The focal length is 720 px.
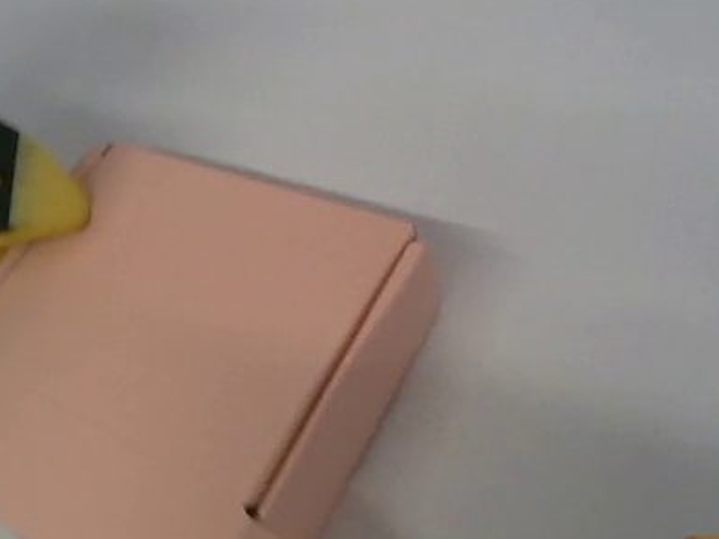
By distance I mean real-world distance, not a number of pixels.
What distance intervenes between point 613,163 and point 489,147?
48mm

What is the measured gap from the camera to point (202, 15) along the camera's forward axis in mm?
396

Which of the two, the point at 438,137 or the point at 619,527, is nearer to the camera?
the point at 619,527

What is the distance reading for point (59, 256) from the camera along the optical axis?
250 mm

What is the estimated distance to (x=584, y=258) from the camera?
26.1cm

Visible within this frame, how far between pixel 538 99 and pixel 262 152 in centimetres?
12.1

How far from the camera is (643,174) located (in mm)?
275

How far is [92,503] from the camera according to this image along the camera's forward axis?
19.8cm

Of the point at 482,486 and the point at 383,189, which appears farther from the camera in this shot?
the point at 383,189

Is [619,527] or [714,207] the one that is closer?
[619,527]

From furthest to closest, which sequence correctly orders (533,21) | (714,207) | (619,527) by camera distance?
(533,21) → (714,207) → (619,527)

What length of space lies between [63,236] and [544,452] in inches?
7.18

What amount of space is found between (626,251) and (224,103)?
0.200 m

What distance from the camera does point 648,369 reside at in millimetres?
234

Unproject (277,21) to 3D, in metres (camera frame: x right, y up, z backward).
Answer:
(-0.043, 0.129, -0.377)

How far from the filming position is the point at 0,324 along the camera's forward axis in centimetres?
24.0

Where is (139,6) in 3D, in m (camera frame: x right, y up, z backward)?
(-0.128, 0.153, -0.415)

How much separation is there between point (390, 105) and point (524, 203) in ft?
0.270

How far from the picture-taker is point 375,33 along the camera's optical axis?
0.354 metres

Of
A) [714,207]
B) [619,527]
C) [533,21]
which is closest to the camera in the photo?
[619,527]

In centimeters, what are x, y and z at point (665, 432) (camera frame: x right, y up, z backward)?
(9.3, -5.0, -22.2)

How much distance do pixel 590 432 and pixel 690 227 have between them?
85mm

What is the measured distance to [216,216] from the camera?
24.2cm
